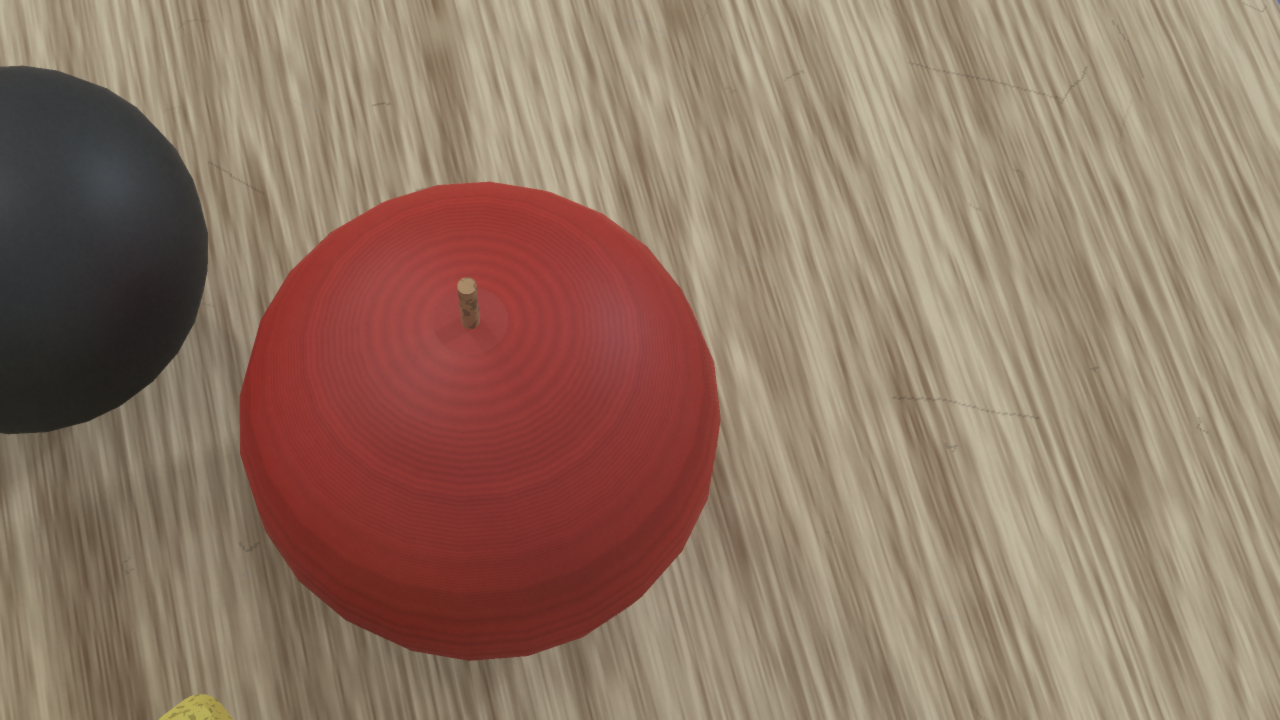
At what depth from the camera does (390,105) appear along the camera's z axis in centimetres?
38.6

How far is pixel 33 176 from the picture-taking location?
314mm

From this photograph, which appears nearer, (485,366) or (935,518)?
(485,366)

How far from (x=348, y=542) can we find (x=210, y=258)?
92 mm

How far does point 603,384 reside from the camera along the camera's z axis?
0.297m

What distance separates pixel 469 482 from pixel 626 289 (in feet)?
0.118

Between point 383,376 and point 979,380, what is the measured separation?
0.116 m

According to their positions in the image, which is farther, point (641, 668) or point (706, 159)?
point (706, 159)

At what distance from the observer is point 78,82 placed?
1.091ft

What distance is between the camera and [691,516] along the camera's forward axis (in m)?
0.314

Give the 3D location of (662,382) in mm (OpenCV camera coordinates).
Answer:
(3, 3, 303)

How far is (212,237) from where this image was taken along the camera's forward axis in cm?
37.4

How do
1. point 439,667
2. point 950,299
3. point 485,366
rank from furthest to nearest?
point 950,299 → point 439,667 → point 485,366

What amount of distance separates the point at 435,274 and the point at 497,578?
0.042 metres

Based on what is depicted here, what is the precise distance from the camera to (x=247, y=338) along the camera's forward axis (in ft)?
1.200

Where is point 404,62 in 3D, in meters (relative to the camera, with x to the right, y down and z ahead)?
(-0.042, -0.053, 0.390)

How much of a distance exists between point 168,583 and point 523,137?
0.099 meters

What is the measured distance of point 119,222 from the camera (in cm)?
32.0

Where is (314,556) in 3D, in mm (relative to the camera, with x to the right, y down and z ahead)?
(-45, 27, 304)

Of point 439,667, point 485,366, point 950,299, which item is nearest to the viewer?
point 485,366

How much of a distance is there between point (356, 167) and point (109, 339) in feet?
0.234

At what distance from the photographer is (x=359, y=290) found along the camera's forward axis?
0.300m

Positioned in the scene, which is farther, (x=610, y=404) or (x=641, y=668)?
(x=641, y=668)
